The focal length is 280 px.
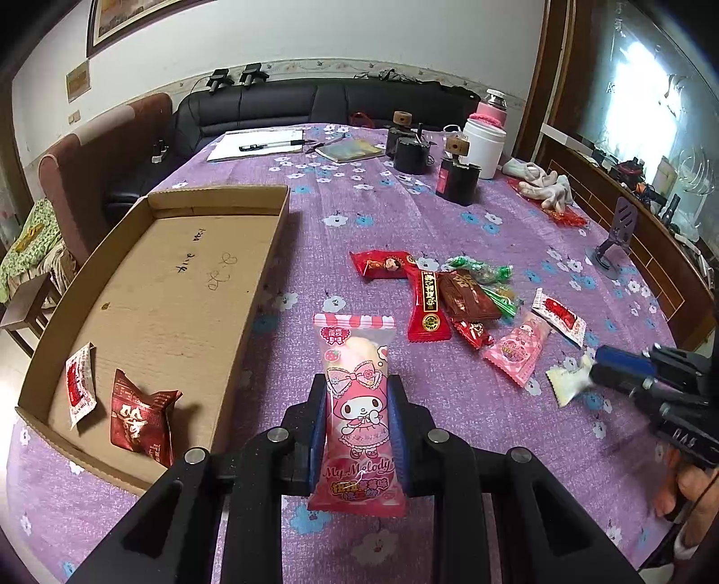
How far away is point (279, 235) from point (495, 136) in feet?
1.404

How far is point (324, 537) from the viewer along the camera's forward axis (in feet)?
0.366

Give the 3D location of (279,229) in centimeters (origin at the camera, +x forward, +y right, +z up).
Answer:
(24.4, -7.1, 7.5)

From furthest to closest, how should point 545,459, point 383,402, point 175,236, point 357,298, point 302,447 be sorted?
point 175,236 > point 357,298 > point 545,459 > point 383,402 > point 302,447

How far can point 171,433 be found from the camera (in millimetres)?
134

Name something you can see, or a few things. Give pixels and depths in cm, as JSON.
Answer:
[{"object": "table", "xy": [396, 210], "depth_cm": 31.9}, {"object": "small white packet", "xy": [567, 382], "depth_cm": 17.8}, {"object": "cardboard tray", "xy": [179, 287], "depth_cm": 21.3}]

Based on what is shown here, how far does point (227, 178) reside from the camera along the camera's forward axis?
1.191 feet

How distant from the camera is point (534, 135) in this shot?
114.8 centimetres

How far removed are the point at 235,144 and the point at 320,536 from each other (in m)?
0.631

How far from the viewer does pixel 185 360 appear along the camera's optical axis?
17.0 centimetres

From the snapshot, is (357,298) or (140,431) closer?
(140,431)

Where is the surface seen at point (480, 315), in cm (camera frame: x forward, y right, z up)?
(19.9, 9.7, -0.4)

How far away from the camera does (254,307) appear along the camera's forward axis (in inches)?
7.09

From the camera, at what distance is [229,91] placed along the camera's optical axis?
3.356 feet

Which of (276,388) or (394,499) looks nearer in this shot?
(394,499)

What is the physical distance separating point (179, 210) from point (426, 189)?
344 millimetres

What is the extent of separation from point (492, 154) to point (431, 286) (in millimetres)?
392

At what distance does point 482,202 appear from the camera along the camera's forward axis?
0.367 metres
